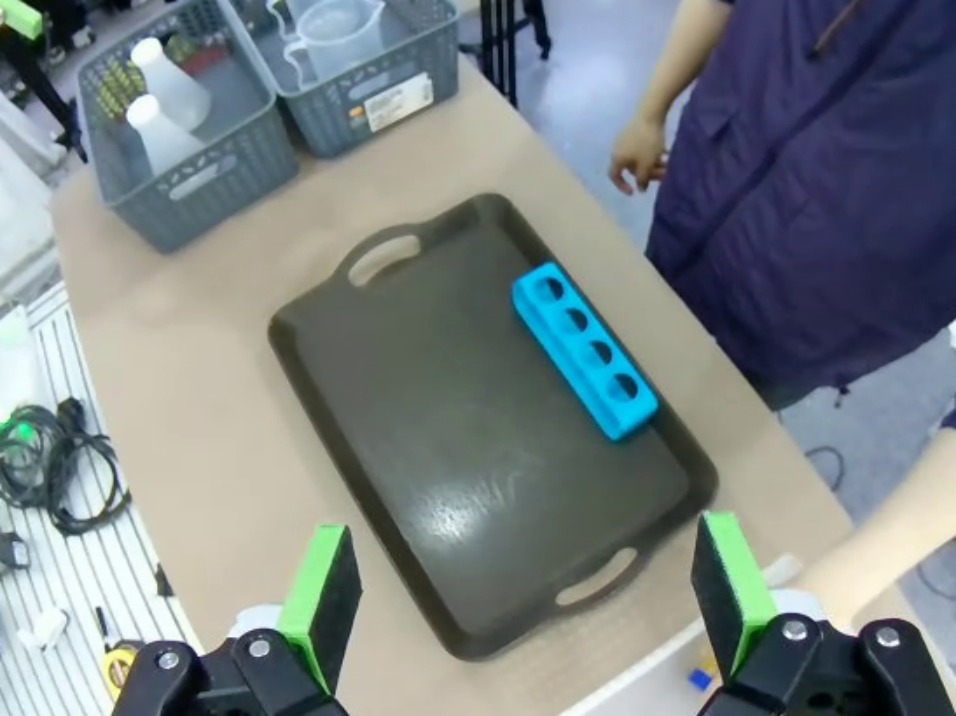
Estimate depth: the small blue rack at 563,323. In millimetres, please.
Maybe 580 millimetres.
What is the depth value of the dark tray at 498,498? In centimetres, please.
56.8 centimetres, roughly.
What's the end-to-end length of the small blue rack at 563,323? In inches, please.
It's about 6.8 inches long.
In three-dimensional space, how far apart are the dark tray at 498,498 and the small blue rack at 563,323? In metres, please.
Just about 0.170 metres.
